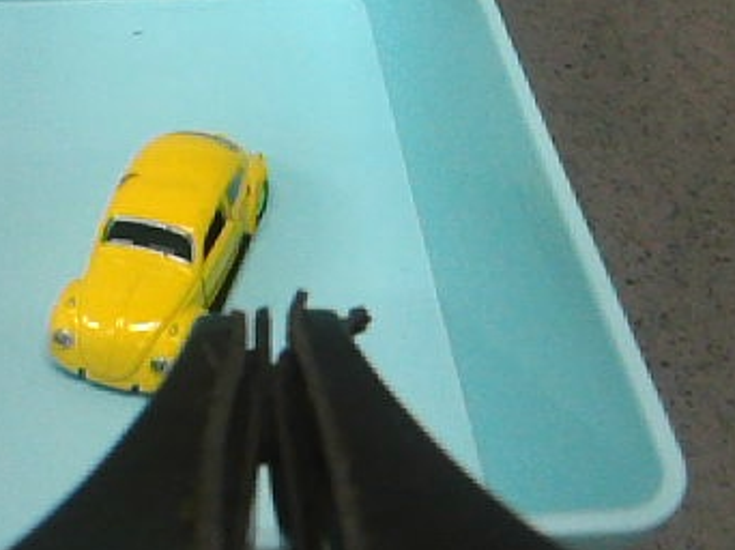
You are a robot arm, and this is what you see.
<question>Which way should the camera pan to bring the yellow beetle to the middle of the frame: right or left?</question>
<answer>Left.</answer>
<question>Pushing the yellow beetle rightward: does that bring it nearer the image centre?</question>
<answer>Yes.</answer>
